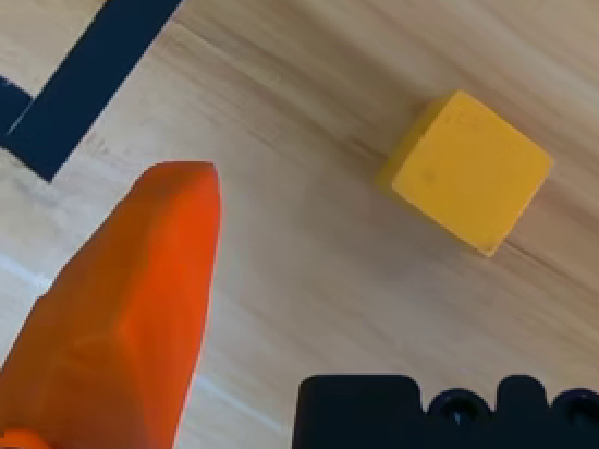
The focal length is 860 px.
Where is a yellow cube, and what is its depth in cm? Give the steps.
Location: (462, 166)
Edges: (432, 219), (502, 119)
Size in pixels = √((502 − 432)² + (219 − 119)²) = 122 px
Physical size ≈ 3.8 cm
Depth = focal length × physical size ÷ size in pixels = 860 × 3.8 ÷ 122 = 26.8 cm
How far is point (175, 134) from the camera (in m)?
0.288
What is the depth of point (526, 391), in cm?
8.5
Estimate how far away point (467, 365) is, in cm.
30.7
